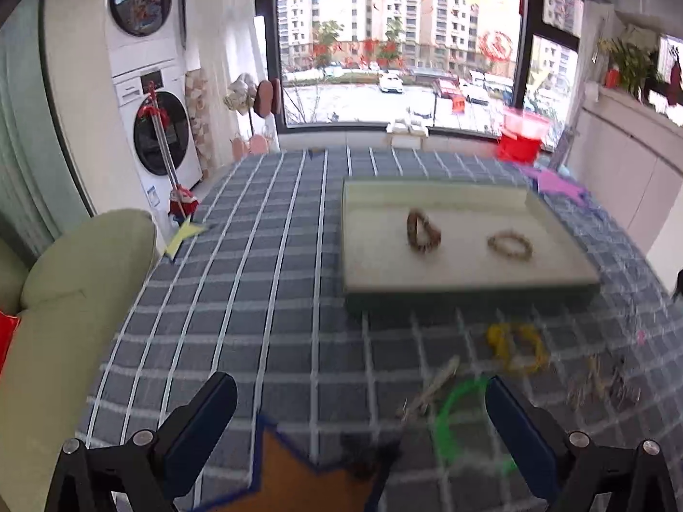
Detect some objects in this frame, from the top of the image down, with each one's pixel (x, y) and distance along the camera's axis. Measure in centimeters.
- white washing machine: [163, 78]; 104.4 cm
- red bucket: [523, 133]; 153.0 cm
- brown beaded bracelet: [433, 234]; 32.1 cm
- brown beaded bracelet: [495, 241]; 33.3 cm
- white tray: [377, 257]; 31.2 cm
- yellow hair tie: [497, 335]; 23.8 cm
- silver hair clip: [418, 406]; 20.2 cm
- green headband: [448, 450]; 17.9 cm

